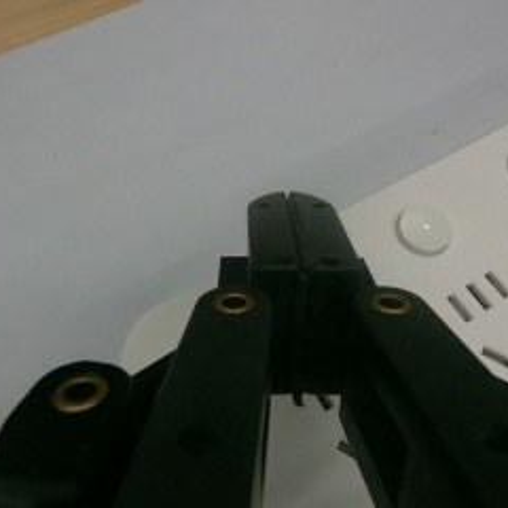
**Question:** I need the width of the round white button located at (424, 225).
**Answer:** Something like 15 mm.

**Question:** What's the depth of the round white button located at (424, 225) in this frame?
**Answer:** It's 129 mm away.

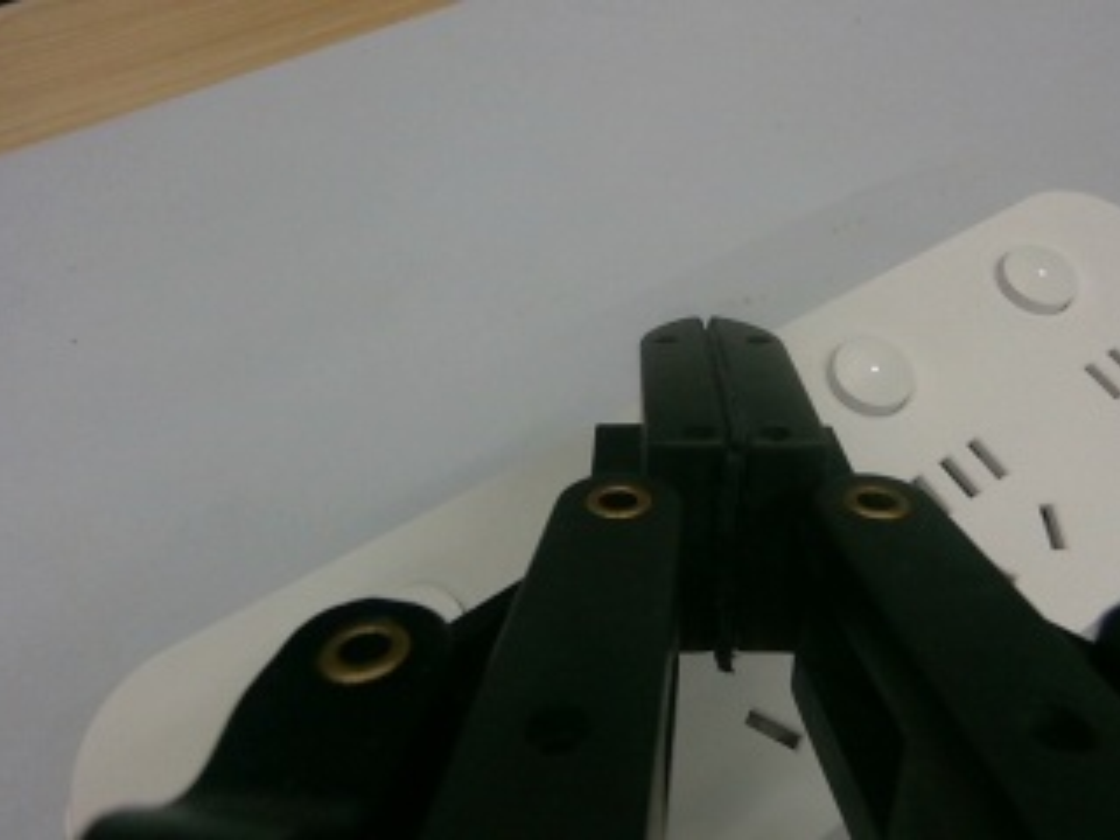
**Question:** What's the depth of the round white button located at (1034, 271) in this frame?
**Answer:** It's 145 mm away.

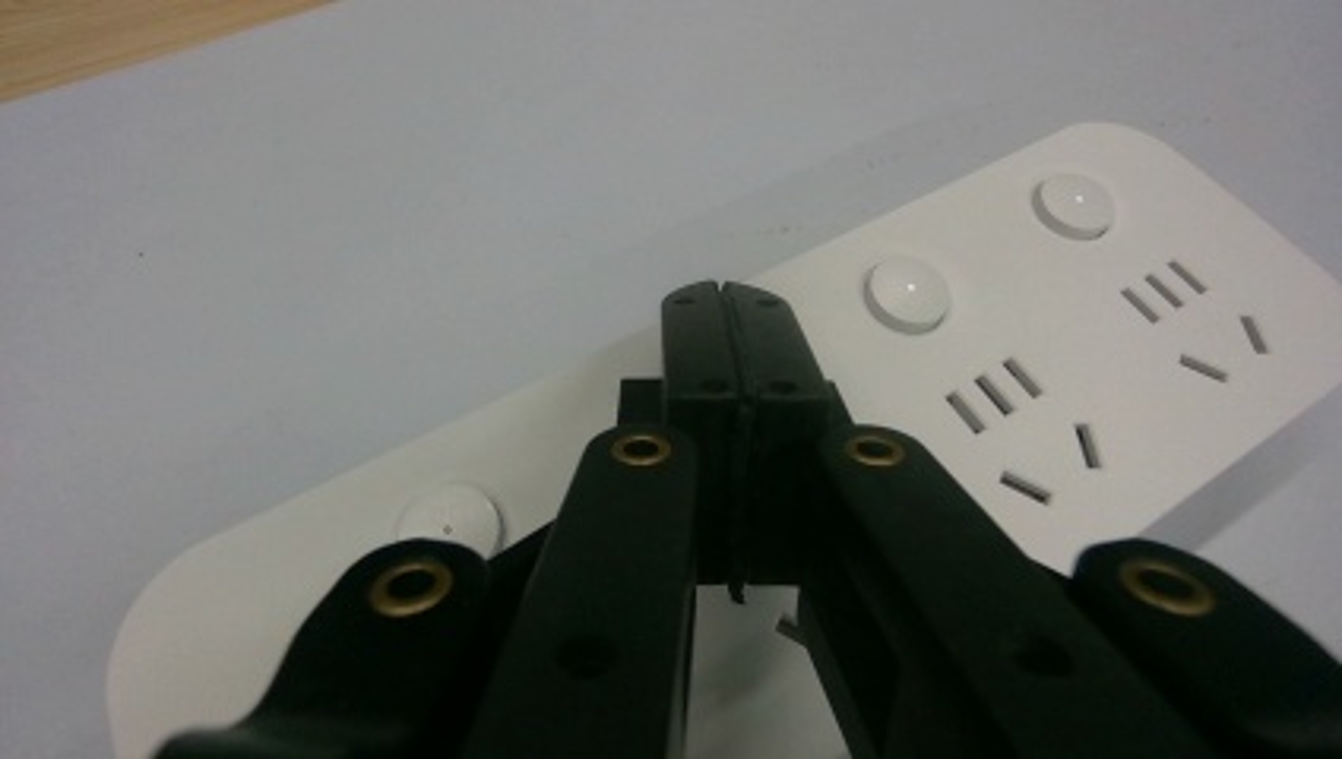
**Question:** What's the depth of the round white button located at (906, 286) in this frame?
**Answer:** It's 122 mm away.

